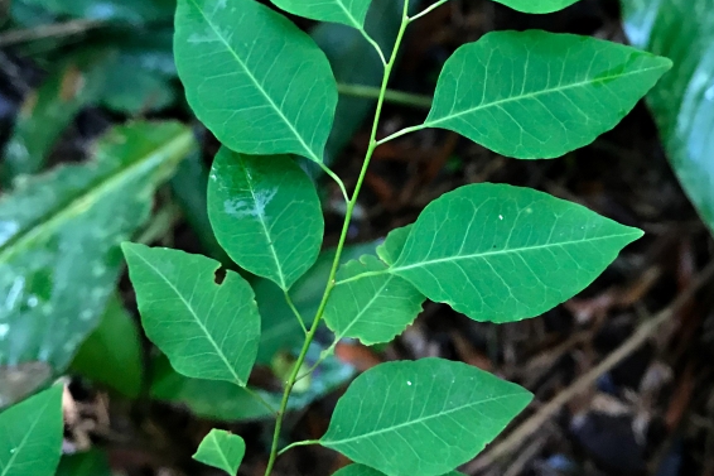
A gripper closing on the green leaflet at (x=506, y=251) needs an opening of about 0.029 metres.
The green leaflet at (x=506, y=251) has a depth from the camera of 0.198 metres.
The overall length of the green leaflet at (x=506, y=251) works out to 0.052 metres.
